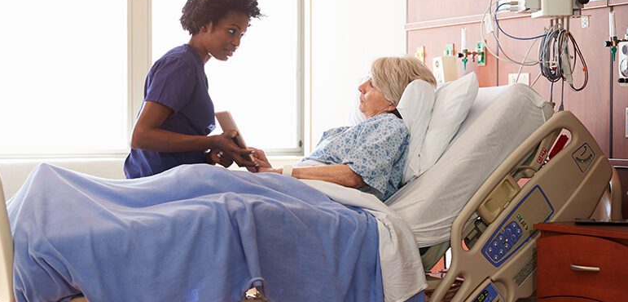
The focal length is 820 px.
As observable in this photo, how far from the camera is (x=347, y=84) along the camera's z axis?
5199mm

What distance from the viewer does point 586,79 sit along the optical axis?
329 centimetres

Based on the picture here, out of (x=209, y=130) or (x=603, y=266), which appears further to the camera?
(x=209, y=130)

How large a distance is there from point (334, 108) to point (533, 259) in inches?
110

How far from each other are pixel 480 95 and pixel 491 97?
0.29 feet

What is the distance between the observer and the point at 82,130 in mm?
5212

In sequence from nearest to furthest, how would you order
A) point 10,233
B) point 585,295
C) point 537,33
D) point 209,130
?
point 10,233 < point 585,295 < point 209,130 < point 537,33

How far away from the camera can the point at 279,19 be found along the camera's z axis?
19.3ft

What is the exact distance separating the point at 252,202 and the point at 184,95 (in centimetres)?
63

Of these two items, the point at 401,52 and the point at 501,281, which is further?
the point at 401,52

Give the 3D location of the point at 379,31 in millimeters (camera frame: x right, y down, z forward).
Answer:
(383, -701, 4821)

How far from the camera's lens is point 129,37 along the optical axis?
5216 millimetres

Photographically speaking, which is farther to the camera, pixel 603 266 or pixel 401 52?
pixel 401 52

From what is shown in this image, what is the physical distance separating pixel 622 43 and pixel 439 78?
100 centimetres

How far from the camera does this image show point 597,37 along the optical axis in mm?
3299

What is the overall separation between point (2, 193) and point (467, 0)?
2.61 metres

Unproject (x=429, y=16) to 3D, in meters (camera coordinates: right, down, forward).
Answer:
(0.60, -0.70, 4.27)

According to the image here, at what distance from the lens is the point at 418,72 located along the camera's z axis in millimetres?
2967

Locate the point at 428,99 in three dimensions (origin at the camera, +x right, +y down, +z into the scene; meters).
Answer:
(0.40, -0.18, 2.86)

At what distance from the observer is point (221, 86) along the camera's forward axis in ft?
18.7

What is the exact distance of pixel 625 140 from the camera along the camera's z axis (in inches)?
125

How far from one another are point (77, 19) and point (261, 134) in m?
1.46

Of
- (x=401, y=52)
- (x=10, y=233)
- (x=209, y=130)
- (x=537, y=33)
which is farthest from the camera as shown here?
(x=401, y=52)
